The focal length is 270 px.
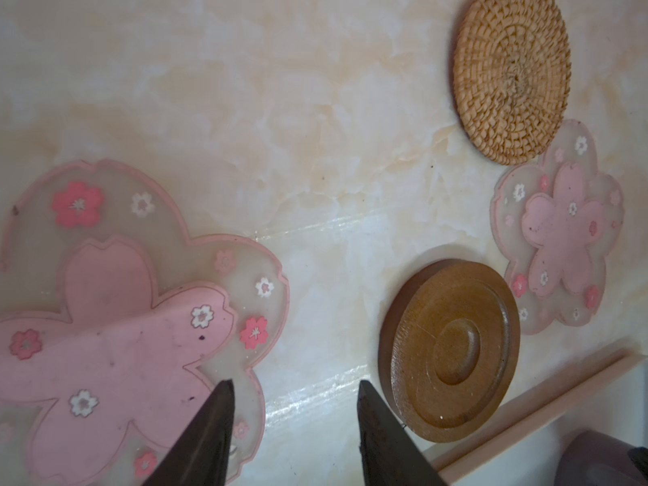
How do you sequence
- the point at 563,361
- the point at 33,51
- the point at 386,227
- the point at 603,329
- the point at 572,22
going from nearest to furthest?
the point at 33,51 < the point at 386,227 < the point at 572,22 < the point at 563,361 < the point at 603,329

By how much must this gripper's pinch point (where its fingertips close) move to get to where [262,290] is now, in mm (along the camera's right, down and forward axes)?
(-22, -27, 39)

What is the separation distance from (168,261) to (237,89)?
0.081 metres

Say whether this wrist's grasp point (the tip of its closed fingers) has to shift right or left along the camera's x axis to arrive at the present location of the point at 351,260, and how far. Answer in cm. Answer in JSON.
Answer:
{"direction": "right", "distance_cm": 2.5}

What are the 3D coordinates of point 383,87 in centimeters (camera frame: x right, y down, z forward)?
(3.3, -8.2, 15.5)

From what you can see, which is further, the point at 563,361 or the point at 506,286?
the point at 563,361

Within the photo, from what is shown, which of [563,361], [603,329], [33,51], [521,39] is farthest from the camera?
[603,329]

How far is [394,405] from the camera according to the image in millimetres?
169

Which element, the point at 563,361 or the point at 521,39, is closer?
the point at 521,39

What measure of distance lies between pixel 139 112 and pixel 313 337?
0.428 feet

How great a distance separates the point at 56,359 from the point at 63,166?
0.074 m

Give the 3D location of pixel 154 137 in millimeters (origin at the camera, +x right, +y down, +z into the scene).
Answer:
(-73, -43, 110)

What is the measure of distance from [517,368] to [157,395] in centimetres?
25.2

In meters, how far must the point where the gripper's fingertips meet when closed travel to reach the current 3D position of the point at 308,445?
0.083

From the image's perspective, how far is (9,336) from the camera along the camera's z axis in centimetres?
9.4

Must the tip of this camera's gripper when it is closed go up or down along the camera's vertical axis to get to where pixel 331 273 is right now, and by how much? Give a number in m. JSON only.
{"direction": "up", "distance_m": 0.033}

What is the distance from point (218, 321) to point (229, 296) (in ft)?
0.041

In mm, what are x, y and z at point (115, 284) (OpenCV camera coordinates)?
(-89, 17, 108)

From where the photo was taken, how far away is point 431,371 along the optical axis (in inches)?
7.02

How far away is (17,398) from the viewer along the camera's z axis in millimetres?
96

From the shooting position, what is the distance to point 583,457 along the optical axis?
0.248 meters

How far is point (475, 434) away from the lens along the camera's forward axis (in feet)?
0.712

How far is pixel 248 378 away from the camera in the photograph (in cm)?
13.6

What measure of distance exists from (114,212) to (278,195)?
0.072 meters

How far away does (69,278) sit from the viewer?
10.1 cm

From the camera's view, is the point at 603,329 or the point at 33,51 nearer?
the point at 33,51

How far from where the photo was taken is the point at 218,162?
0.122 m
